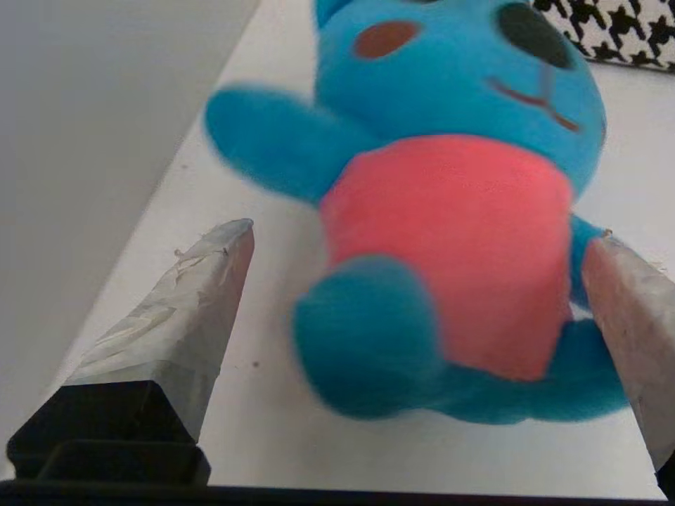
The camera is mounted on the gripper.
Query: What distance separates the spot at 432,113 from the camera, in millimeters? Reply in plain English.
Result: The distance between the lens and the spot at 432,113 is 124 millimeters.
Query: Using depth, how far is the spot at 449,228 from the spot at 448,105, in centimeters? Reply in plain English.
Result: The straight-line distance between the spot at 449,228 and the spot at 448,105 is 3.6 centimeters.
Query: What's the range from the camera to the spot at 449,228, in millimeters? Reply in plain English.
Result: The z-distance from the camera to the spot at 449,228 is 112 millimeters.
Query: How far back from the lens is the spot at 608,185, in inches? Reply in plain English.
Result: The distance between the lens and the spot at 608,185 is 8.3 inches.
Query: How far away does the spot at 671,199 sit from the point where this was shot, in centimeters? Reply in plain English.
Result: The estimated depth of the spot at 671,199 from the camera is 20.5 centimeters.
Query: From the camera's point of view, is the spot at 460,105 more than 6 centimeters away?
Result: Yep.
